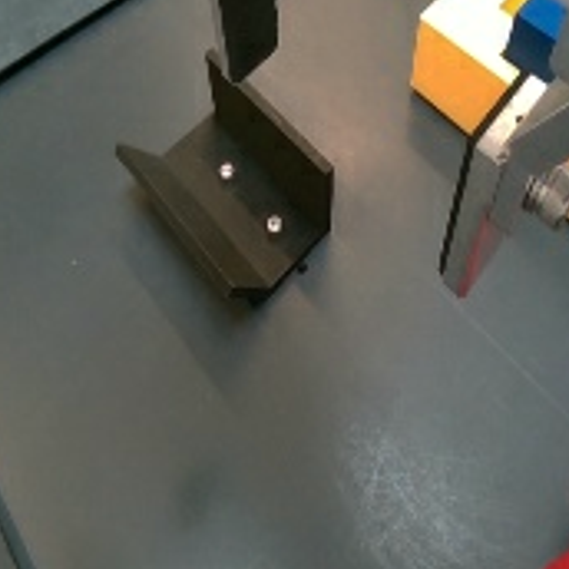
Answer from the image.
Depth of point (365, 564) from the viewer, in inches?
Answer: 10.6
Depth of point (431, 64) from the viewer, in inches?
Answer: 14.7
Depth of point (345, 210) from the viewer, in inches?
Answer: 14.2
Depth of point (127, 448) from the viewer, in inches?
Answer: 11.9
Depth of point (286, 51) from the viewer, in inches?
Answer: 16.9
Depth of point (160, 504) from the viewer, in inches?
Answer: 11.3
